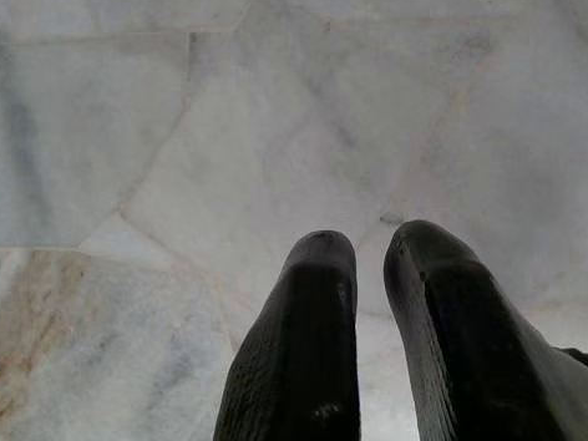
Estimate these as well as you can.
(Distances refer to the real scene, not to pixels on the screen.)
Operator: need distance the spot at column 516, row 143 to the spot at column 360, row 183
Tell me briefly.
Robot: Estimated: 21.0 centimeters.
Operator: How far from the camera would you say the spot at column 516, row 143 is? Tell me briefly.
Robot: 63.4 centimeters or so.
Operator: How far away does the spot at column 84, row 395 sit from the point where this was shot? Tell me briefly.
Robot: I'd estimate 77.9 centimeters.
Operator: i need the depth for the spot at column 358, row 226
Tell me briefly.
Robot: Depth: 68.0 centimeters.
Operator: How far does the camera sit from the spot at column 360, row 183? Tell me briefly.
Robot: Close to 68.2 centimeters.
